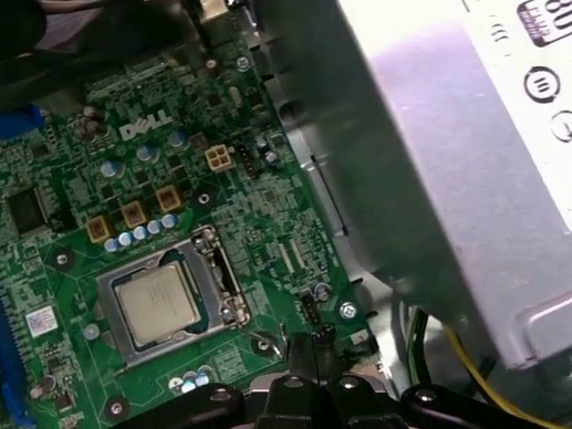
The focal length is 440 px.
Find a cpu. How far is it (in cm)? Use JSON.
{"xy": [155, 302], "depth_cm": 20.6}
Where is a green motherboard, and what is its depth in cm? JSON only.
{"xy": [53, 186], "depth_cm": 21.8}
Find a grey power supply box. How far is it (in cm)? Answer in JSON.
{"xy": [506, 119], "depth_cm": 7.5}
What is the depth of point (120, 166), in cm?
21.7
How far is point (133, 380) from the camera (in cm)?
20.6
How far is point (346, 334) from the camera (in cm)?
20.8
